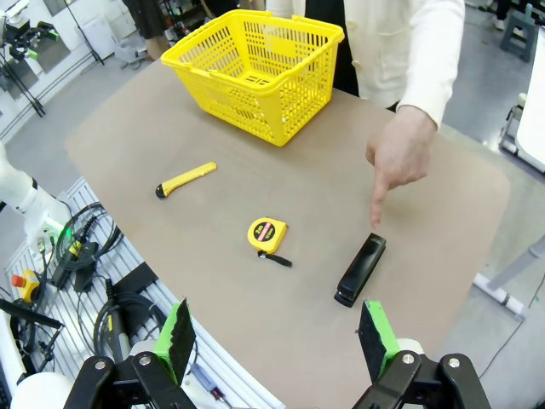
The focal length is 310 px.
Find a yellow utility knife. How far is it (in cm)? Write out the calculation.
Pixel: (185, 179)
Edges: (156, 194), (214, 162)
Apparent size = √((214 - 156)² + (194 - 162)²) = 66 px
Physical size ≈ 14.5 cm
Distance from the camera = focal length · physical size / apparent size = 310 · 14.5 / 66 = 68.1 cm
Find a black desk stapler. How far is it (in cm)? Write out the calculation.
Pixel: (362, 269)
Edges: (340, 302), (379, 236)
Apparent size = √((379 - 340)² + (302 - 236)²) = 77 px
Physical size ≈ 11.9 cm
Distance from the camera = focal length · physical size / apparent size = 310 · 11.9 / 77 = 47.9 cm
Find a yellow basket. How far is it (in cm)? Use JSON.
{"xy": [256, 70], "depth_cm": 79.5}
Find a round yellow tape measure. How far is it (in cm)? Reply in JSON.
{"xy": [266, 236], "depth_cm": 52.6}
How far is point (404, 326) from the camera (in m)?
0.423
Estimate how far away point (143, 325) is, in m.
0.648
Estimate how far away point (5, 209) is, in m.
2.283
